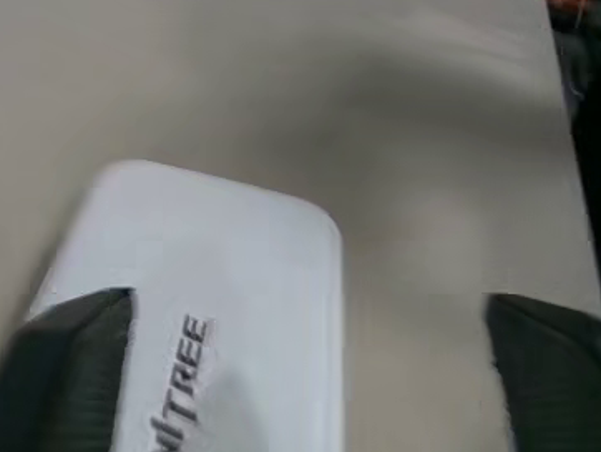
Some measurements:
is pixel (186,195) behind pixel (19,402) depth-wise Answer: Yes
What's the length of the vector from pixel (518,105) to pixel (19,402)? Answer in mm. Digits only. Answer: 326
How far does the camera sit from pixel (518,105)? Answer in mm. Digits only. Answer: 348
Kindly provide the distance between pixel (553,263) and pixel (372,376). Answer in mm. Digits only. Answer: 105
